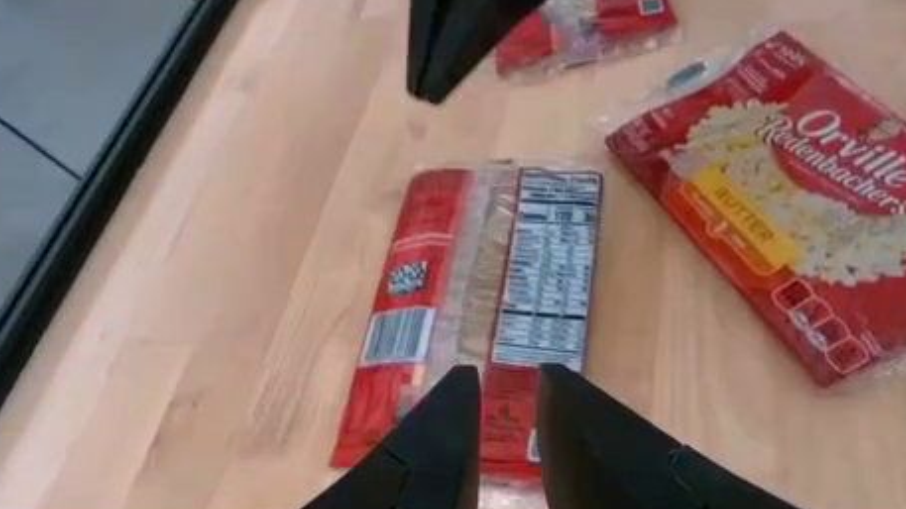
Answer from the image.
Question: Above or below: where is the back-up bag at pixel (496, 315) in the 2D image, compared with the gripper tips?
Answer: The back-up bag at pixel (496, 315) appears above the gripper tips in the 2D image.

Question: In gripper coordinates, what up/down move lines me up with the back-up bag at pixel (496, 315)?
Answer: Go 5.2 cm down.

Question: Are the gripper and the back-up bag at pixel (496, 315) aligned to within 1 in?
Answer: No.

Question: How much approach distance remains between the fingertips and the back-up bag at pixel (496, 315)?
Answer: Around 16.8 cm to go.

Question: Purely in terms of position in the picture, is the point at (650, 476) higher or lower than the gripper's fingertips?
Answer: The point at (650, 476) is lower in the picture.

